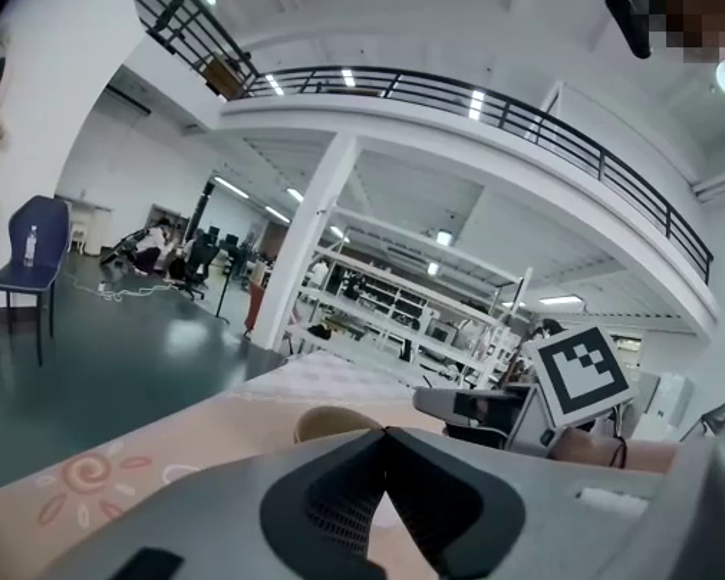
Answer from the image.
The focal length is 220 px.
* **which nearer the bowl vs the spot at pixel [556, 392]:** the spot at pixel [556, 392]
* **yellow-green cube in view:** no
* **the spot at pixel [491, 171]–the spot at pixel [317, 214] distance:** 1.66 meters
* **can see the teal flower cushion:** no
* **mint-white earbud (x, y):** no mint-white earbud visible
